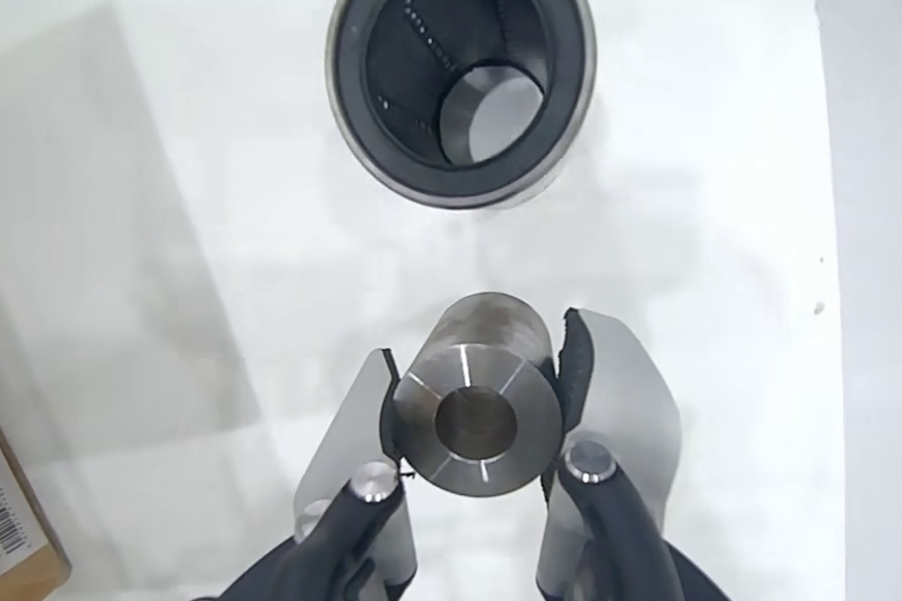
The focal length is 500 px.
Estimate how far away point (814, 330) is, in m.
0.16
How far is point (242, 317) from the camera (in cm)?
18.8
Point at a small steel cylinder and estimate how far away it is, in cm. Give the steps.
Location: (479, 426)
Endpoints: (394, 399), (553, 390)
Size in pixels = √((553 − 394)² + (399 − 390)²) = 159 px
Physical size ≈ 3.4 cm
Depth = focal length × physical size / size in pixels = 500 × 3.4 / 159 = 10.7 cm
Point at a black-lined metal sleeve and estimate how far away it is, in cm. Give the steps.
Location: (386, 85)
Endpoints: (328, 38), (592, 82)
Size in pixels = √((592 − 328)² + (82 − 38)²) = 268 px
Physical size ≈ 5.1 cm
Depth = focal length × physical size / size in pixels = 500 × 5.1 / 268 = 9.5 cm
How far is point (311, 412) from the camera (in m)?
0.20
